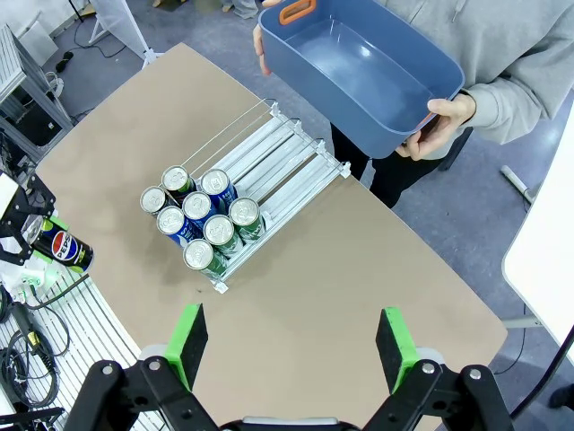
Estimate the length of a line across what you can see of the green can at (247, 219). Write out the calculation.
Physical size ~ 4.6 cm
Edges: (235, 226), (260, 212)
Apparent size = sqrt((260 - 235)**2 + (226 - 212)**2) = 29 px
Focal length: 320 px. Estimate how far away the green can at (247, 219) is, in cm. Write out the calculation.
Depth = focal length * physical size / apparent size = 320 * 4.6 / 29 = 50.8 cm
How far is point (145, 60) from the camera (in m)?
1.722
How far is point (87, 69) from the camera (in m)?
1.961
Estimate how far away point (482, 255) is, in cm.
154.0
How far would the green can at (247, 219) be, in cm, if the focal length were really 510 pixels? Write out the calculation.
Depth = focal length * physical size / apparent size = 510 * 4.6 / 29 = 80.9 cm
